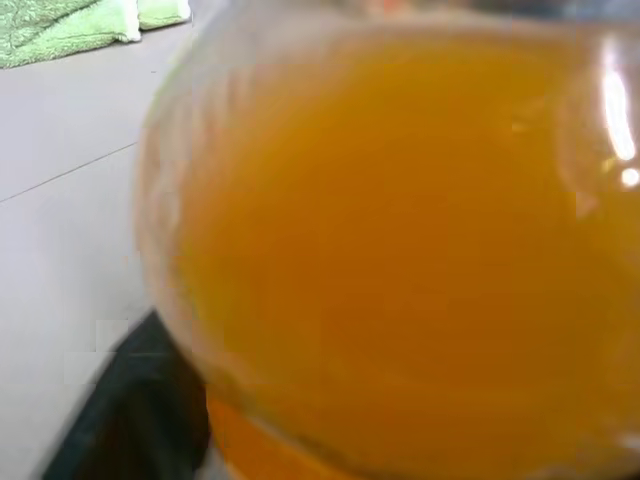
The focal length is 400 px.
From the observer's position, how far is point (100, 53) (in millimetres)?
291

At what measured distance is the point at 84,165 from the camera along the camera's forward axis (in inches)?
7.90

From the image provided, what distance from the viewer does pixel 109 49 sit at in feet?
0.969

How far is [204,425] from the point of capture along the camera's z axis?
0.231 feet

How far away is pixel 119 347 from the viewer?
0.218 ft

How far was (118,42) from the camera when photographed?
0.992 ft

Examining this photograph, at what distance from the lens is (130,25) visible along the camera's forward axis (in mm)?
294

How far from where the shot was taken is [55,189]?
0.617 feet

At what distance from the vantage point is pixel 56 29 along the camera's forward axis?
0.279 m
